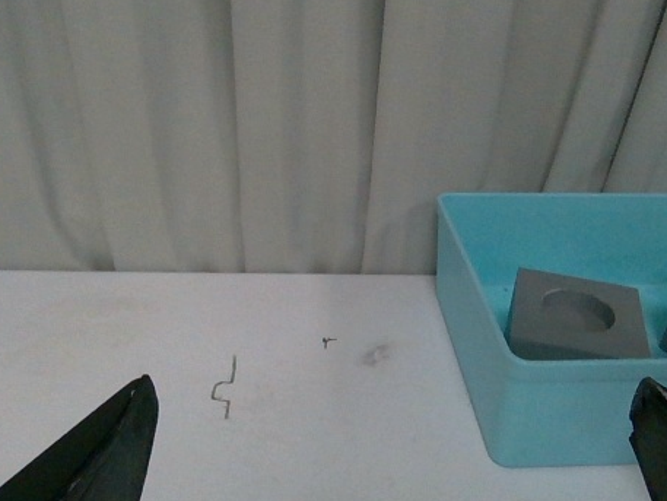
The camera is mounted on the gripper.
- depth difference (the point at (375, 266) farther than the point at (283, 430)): 7.0 in
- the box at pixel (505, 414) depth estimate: 14.7 in
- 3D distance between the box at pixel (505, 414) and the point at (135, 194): 14.7 in
